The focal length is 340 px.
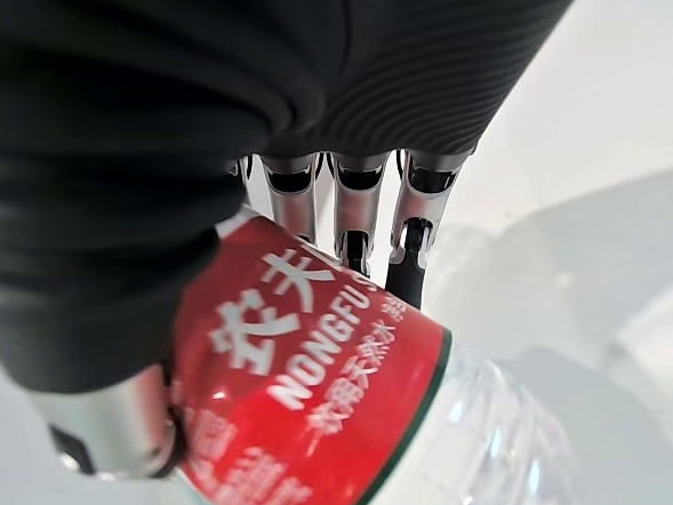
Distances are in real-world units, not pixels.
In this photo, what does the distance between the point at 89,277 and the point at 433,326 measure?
73 millimetres

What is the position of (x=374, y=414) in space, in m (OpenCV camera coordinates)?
(0.008, 0.034, 0.071)

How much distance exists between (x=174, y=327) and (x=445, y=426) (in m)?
0.061

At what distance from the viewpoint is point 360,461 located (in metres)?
0.068

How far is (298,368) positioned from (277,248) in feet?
0.099

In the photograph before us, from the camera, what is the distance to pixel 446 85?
6.8cm

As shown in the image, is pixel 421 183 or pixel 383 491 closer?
pixel 383 491

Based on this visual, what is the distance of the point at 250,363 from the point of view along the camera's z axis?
7.2 cm

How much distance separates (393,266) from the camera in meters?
0.139

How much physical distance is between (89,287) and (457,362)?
0.243 ft

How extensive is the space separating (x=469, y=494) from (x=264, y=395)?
46mm

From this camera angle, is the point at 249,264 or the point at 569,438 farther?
the point at 569,438

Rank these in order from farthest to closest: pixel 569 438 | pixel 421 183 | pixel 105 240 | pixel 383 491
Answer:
1. pixel 569 438
2. pixel 421 183
3. pixel 383 491
4. pixel 105 240

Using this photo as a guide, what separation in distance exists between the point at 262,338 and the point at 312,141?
4.6cm

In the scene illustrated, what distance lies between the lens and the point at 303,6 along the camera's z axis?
4.6cm

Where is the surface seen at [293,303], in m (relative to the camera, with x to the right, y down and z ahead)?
(-0.010, 0.012, 0.079)

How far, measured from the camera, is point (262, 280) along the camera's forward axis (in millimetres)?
80

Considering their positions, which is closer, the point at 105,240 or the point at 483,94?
the point at 105,240

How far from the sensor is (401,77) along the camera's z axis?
65 millimetres

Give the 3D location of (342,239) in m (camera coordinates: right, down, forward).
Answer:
(0.002, -0.006, 0.153)

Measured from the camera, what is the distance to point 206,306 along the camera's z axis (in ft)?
0.247

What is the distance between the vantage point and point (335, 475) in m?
0.067

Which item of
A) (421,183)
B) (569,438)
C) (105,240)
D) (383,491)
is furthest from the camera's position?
(569,438)
